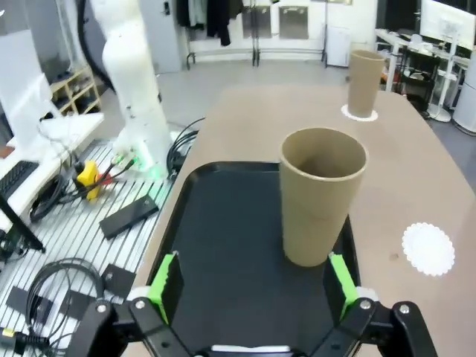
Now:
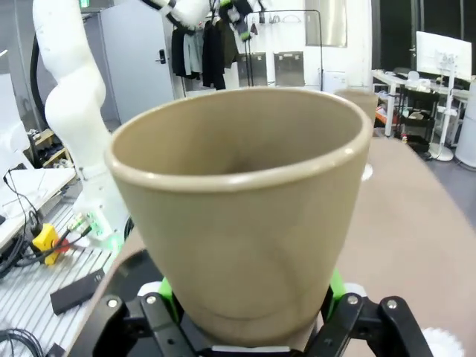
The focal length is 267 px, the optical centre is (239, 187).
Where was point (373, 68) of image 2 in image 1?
[377, 27]
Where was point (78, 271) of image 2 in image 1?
[123, 200]
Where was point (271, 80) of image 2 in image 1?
[276, 32]
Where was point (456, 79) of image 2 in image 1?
[458, 46]
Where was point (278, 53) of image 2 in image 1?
[283, 7]
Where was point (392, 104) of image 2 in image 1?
[394, 63]
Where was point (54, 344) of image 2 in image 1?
[109, 264]
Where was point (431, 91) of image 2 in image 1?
[432, 55]
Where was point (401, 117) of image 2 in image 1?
[402, 76]
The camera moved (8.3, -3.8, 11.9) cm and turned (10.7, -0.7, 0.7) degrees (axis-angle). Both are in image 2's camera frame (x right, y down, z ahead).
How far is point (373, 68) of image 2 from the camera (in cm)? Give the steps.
Same point in image 1: (377, 27)
Lens distortion: too large to triangulate
Depth ≈ 341.7 cm
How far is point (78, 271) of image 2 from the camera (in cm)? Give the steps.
Same point in image 1: (123, 200)
Lens distortion: too large to triangulate
Depth ≈ 53.9 cm
